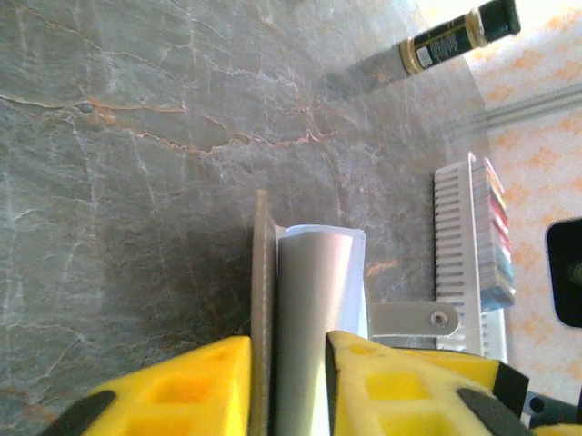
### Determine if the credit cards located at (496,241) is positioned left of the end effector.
no

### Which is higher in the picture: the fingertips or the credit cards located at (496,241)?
the credit cards located at (496,241)

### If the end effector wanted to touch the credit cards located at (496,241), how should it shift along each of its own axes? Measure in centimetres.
right: 19.5 cm, down: 9.4 cm, forward: 22.9 cm

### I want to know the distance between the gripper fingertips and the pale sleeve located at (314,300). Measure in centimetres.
approx. 1.6 cm

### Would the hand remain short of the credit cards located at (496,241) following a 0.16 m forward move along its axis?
yes

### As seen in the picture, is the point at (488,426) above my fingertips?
no

